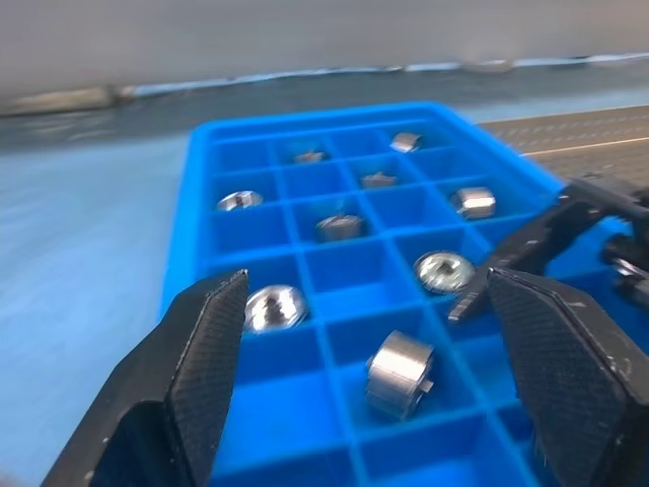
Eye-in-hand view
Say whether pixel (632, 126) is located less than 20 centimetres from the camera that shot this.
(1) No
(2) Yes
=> 1
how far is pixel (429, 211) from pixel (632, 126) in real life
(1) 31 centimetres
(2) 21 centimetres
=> 1
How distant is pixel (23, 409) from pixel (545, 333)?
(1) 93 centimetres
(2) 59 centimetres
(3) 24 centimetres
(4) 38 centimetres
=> 3
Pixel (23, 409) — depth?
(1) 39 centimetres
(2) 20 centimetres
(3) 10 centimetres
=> 2
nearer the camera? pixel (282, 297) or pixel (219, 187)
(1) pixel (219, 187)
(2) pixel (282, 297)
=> 2
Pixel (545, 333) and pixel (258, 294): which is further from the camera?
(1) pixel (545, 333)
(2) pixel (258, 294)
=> 2
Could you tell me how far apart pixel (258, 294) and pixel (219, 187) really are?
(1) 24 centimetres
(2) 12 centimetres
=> 2
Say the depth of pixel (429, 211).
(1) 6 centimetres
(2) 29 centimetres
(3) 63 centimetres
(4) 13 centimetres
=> 2
